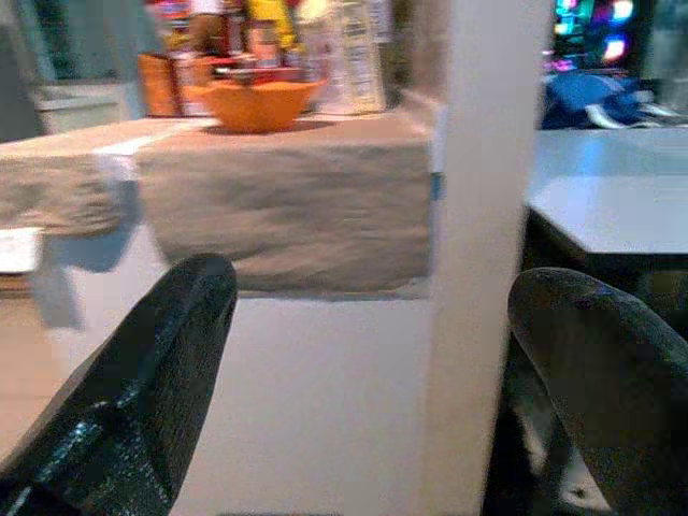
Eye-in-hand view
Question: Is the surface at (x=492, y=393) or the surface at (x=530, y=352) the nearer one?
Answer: The surface at (x=530, y=352)

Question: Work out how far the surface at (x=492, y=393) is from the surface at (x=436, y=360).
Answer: 9.5 centimeters

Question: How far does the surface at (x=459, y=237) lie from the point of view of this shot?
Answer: 49.1 centimeters

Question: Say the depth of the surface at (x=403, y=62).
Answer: 84.3 centimeters

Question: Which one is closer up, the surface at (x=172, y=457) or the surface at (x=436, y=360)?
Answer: The surface at (x=172, y=457)

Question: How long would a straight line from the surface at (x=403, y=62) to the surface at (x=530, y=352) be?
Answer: 84.7 centimeters

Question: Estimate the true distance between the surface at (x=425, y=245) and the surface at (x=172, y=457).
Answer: 44.4 centimeters

